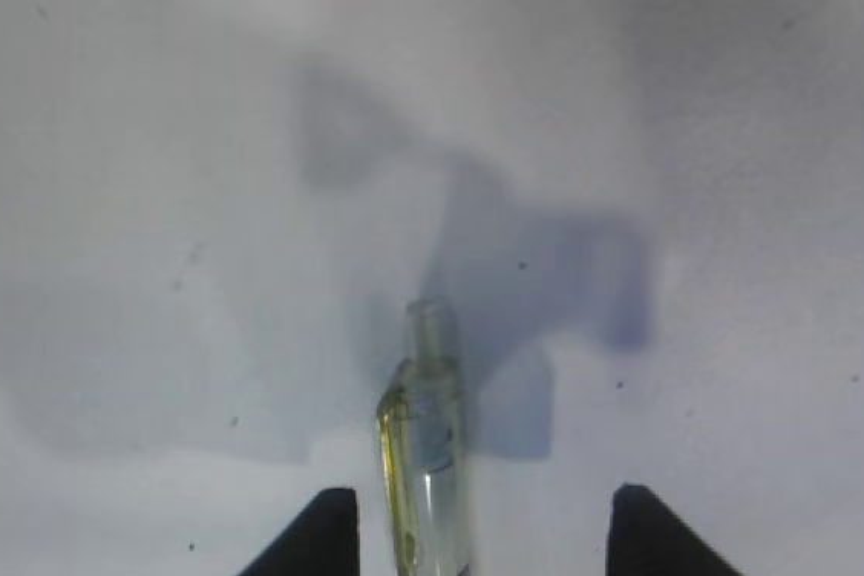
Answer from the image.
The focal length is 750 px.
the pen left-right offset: 1 cm to the left
